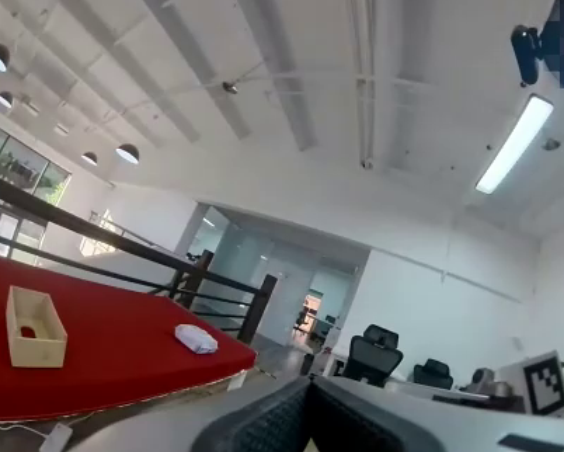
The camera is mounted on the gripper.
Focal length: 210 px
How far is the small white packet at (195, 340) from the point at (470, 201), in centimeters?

Somewhere around 369.3 centimeters.

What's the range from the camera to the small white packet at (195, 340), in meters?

I'd say 0.741 meters.

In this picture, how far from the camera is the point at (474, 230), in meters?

I'd say 2.378 meters.

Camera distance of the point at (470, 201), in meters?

Roughly 2.478 meters.

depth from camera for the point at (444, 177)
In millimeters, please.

2686 millimeters or so.

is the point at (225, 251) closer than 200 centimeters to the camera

No.

